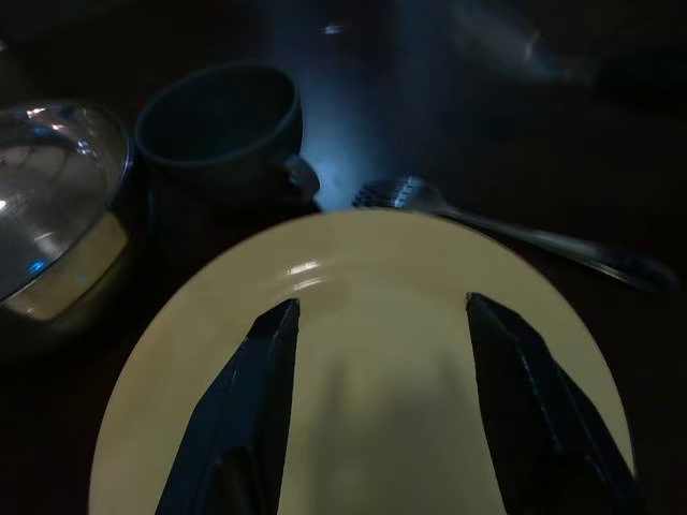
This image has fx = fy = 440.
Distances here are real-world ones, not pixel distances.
Going straight from the spot at (283, 426) to the spot at (97, 364) covers 17.9 cm.
From where the picture was taken, the spot at (22, 324) is about 18.2 cm away.
Along the optical axis, the spot at (97, 364) lies beyond the spot at (575, 359) by 4.4 cm.
The range from the camera to the spot at (412, 172) is 27.7 cm.
